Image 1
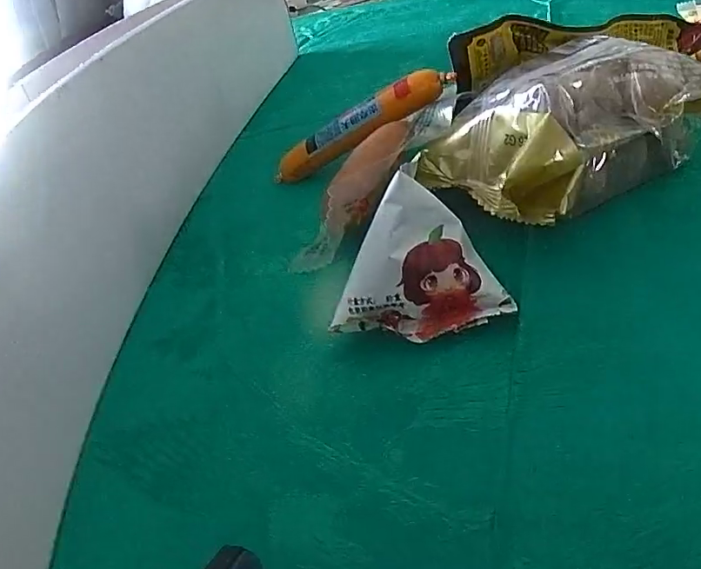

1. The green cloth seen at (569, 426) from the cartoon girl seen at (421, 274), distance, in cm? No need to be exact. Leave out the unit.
6
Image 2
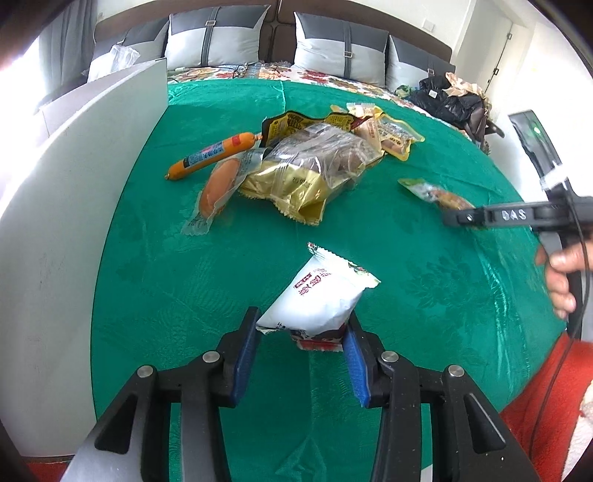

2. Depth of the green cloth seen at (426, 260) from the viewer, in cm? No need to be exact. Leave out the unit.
18
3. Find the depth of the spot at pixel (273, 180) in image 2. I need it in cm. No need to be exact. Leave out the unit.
16
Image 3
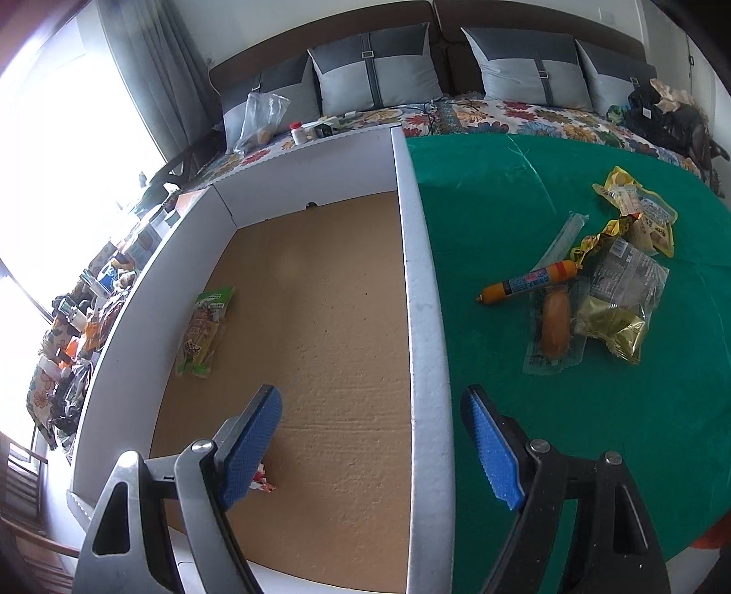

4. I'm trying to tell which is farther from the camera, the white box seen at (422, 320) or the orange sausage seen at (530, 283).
orange sausage
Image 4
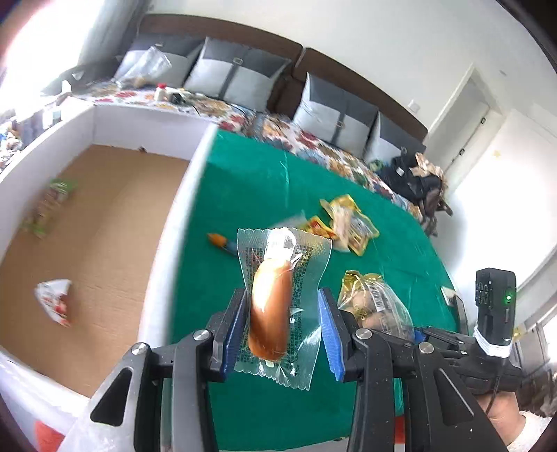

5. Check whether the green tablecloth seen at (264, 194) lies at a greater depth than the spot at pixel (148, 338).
Yes.
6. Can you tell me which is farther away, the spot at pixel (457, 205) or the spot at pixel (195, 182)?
spot at pixel (457, 205)
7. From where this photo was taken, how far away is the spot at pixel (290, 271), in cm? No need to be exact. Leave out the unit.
11
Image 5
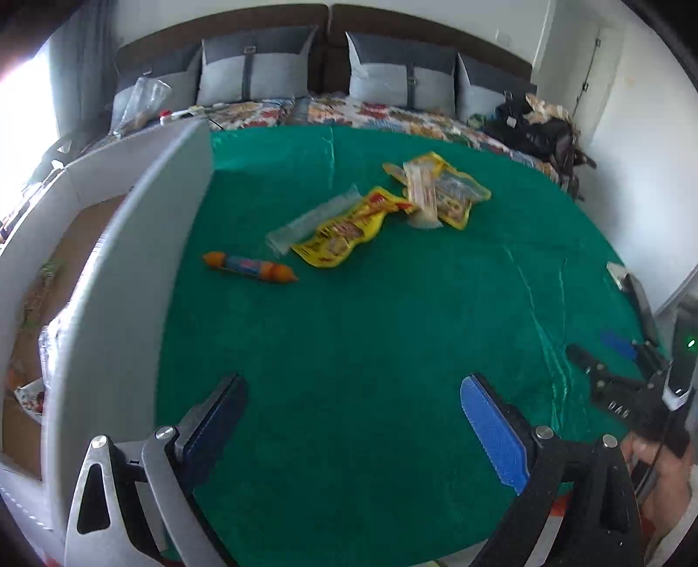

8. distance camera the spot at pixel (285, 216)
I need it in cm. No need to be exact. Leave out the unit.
30
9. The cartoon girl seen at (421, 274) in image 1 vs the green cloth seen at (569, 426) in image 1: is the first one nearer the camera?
No.
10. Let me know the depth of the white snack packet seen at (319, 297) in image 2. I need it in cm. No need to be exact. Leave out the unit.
10
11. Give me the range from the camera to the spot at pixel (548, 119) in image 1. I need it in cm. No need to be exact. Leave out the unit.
15
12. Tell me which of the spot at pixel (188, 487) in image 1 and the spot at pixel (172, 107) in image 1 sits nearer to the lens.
spot at pixel (188, 487) in image 1
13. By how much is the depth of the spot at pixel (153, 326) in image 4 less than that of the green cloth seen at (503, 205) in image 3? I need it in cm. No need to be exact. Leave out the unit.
20
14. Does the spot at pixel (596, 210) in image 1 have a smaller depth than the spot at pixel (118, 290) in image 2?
No.
